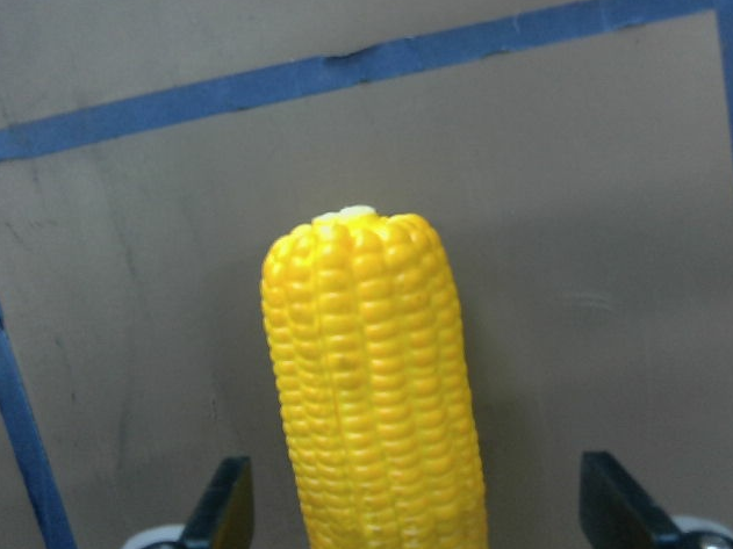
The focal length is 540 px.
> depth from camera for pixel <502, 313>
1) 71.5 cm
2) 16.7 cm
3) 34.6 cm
2) 16.7 cm
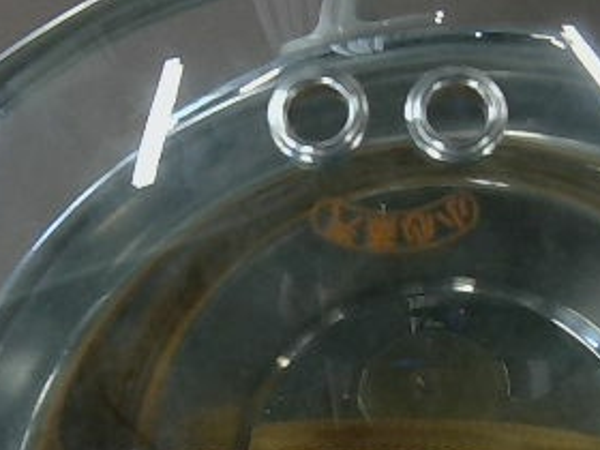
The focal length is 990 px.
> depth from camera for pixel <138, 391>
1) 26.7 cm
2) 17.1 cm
1) 26.7 cm
